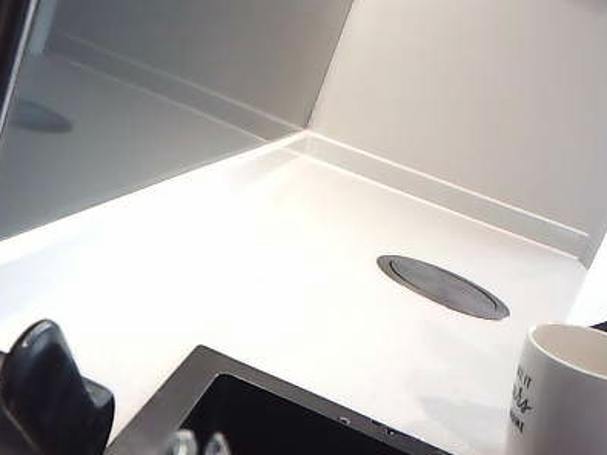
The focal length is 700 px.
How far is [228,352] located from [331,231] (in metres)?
0.477

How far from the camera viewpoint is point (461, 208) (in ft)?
4.760

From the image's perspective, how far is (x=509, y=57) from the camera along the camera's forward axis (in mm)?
1378

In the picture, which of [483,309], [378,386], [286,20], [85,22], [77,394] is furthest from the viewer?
[286,20]

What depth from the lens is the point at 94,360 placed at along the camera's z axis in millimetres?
449

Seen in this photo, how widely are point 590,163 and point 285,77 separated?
0.665m

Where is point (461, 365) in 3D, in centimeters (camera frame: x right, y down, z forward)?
(14.7, 12.8, 66.9)

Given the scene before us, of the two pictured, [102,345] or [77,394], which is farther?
[102,345]

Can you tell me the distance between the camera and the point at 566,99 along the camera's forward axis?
137.6 centimetres

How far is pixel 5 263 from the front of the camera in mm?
426

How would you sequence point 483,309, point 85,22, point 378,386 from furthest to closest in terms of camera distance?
point 483,309 → point 378,386 → point 85,22

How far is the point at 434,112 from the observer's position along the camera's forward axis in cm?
143.0

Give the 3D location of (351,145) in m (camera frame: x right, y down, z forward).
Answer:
(0.101, -0.175, 1.477)

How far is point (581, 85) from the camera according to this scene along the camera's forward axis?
4.481ft

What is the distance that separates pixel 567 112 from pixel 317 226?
67.1 cm

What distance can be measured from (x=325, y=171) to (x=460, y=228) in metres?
0.299

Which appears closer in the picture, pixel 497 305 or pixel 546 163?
pixel 497 305

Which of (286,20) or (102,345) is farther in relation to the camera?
(286,20)

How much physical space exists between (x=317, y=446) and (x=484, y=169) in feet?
3.510

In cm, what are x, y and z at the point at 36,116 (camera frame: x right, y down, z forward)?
(-17.5, -7.3, 44.6)

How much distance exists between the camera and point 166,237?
2.365 ft

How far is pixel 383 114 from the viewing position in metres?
1.450

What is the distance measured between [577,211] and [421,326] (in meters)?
0.816
